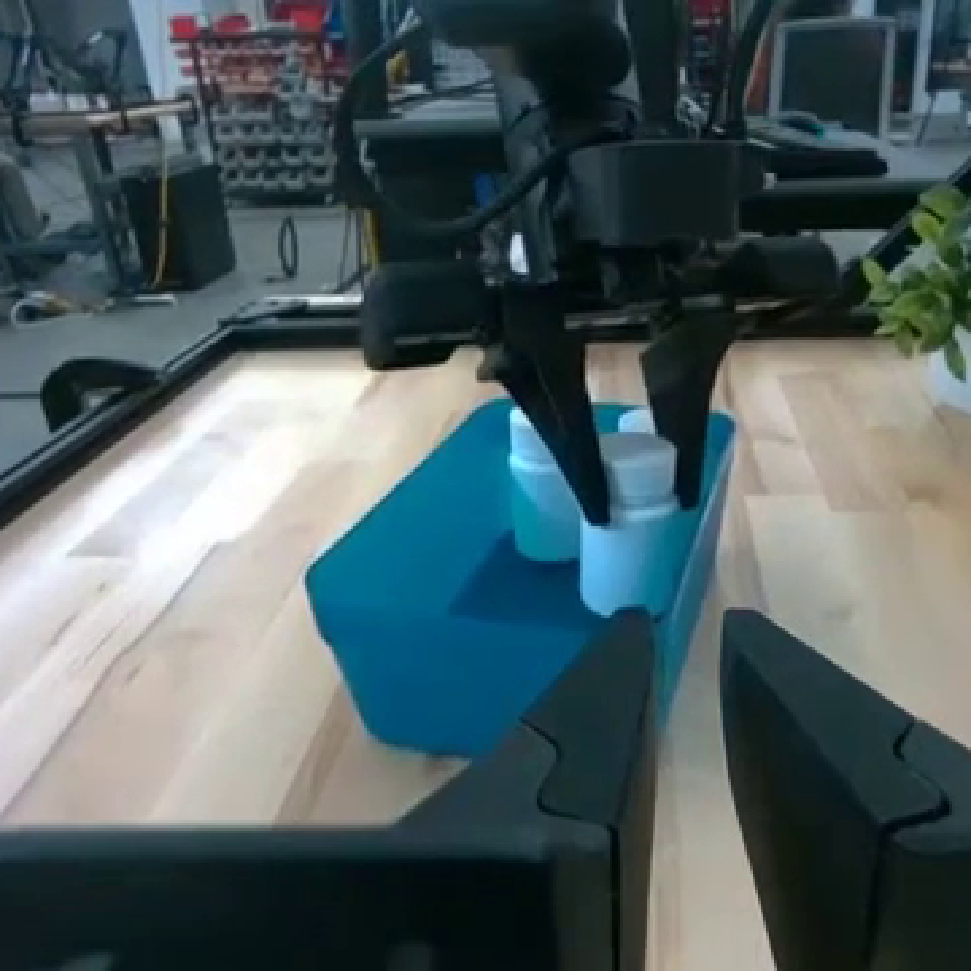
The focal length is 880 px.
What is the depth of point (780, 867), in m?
0.082
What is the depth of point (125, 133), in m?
3.485
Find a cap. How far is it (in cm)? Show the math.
Location: (640, 457)
Endpoints: (637, 432), (637, 505)
Apparent size = 505 − 432 = 73 px
Actual size ≈ 2.9 cm
Distance = focal length × actual size ÷ apparent size = 880 × 2.9 ÷ 73 = 35.0 cm
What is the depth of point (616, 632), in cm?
9.8
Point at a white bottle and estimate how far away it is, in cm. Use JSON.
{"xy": [543, 503], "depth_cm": 39.9}
